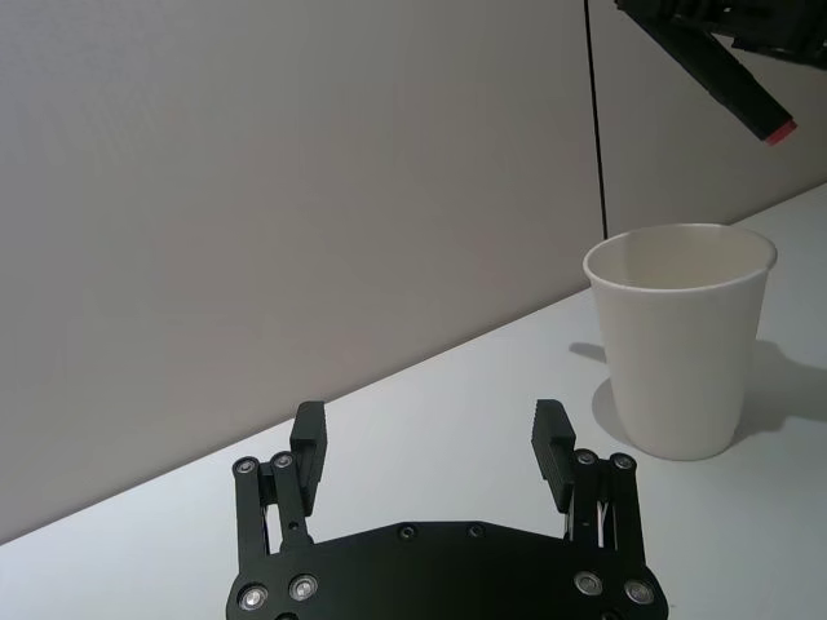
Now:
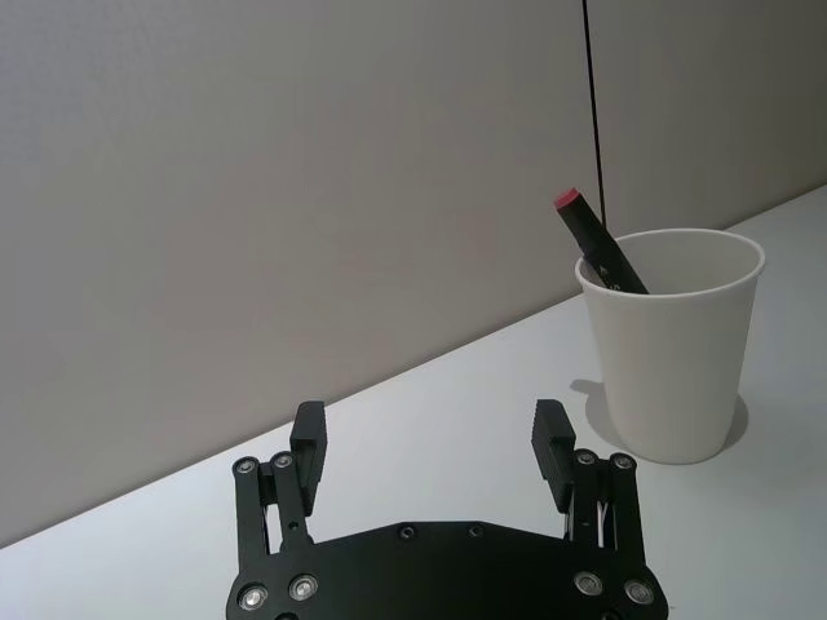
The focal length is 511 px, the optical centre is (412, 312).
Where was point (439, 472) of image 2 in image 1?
[442, 469]
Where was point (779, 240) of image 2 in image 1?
[784, 236]
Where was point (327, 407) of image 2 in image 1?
[327, 405]
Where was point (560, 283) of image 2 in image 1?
[566, 278]
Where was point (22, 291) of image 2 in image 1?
[18, 285]
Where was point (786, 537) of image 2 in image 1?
[796, 536]
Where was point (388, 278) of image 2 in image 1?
[390, 273]
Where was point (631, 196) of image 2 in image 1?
[634, 192]
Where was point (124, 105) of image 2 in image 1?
[122, 95]
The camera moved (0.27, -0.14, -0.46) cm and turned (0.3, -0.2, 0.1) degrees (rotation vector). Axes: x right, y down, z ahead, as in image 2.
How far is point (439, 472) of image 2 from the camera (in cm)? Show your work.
Same point in image 1: (442, 469)
Lens distortion: small
Without the rotation = (442, 469) rotated by (-0.3, 0.2, -0.1) degrees = (444, 472)
Shift in x = 444 − 439 = 5 px, too small to triangulate
Depth by eye ≈ 32.6 cm
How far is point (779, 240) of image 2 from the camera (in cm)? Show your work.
Same point in image 1: (784, 236)
Lens distortion: small
Without the rotation = (784, 236) rotated by (-0.3, 0.2, -0.1) degrees = (786, 238)
Shift in x = 786 − 779 = 7 px, too small to triangulate
Depth by eye ≈ 49.7 cm
